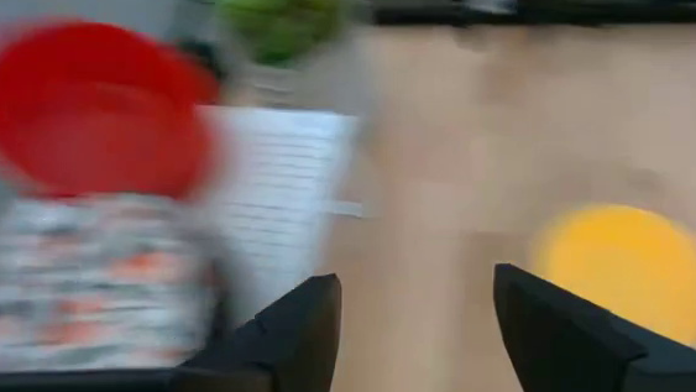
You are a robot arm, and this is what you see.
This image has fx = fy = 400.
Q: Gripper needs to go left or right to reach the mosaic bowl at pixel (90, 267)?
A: Left
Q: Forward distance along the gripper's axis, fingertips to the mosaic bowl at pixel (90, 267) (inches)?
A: 3.1in
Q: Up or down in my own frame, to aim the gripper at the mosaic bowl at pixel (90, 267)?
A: Down
